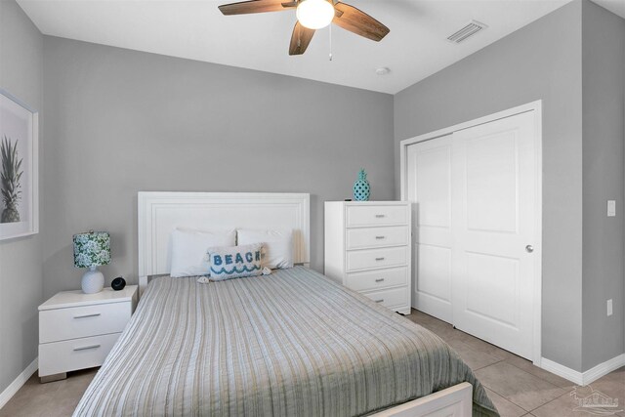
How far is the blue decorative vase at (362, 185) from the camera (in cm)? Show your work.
Edges: (362, 168), (362, 201)
True size ≈ 35.1 cm
Size in pixels = 201 - 168 = 33 px
Focal length ≈ 300 px
Distance = focal length × true size / size in pixels = 300 × 35.1 / 33 = 319.1 cm
